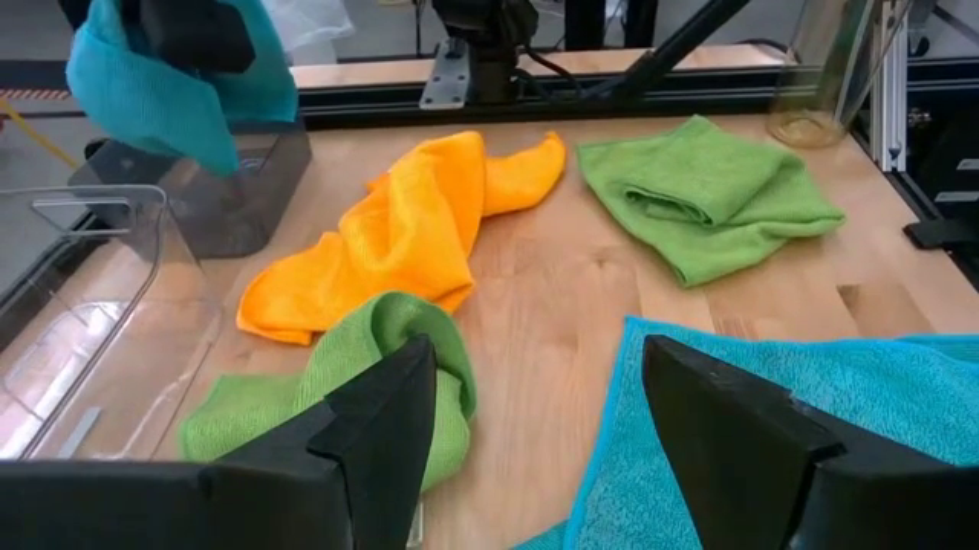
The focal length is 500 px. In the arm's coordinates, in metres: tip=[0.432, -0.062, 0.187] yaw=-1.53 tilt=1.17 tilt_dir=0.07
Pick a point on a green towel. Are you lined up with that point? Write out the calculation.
Green towel: pixel (712, 196)
Where the gripper would land if it went straight down: below the image
Error right in the image ≈ 0.153 m
Error up in the image ≈ 0.267 m
Image right, in the arm's axes = (cos(yaw), sin(yaw)) = (cos(-1.53), sin(-1.53)) = (0.041, -0.999)
Image up, in the arm's axes = (-sin(yaw), cos(yaw)) = (0.999, 0.041)
Move = error right · image right + error up · image up = 0.153 · (0.041, -0.999) + 0.267 · (0.999, 0.041) = (0.273, -0.142) m
New position = tip + move = (0.432, -0.062) + (0.273, -0.142) = (0.705, -0.204) m
Length of the move = √(0.273² + (-0.142)²) = 0.308 m
Lined up (within 0.02 m)? 0.308 ≥ 0.02, so no
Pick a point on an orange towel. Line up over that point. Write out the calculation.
Orange towel: pixel (400, 245)
Where the gripper would land if it went straight down: below the image
Error right in the image ≈ -0.082 m
Error up in the image ≈ 0.194 m
Image right, in the arm's axes = (cos(yaw), sin(yaw)) = (cos(-1.53), sin(-1.53)) = (0.041, -0.999)
Image up, in the arm's axes = (-sin(yaw), cos(yaw)) = (0.999, 0.041)
Move = error right · image right + error up · image up = -0.082 · (0.041, -0.999) + 0.194 · (0.999, 0.041) = (0.190, 0.090) m
New position = tip + move = (0.432, -0.062) + (0.190, 0.090) = (0.622, 0.028) m
Length of the move = √(0.190² + 0.090²) = 0.210 m
Lined up to begin with (within 0.02 m)? 0.210 ≥ 0.02, so no
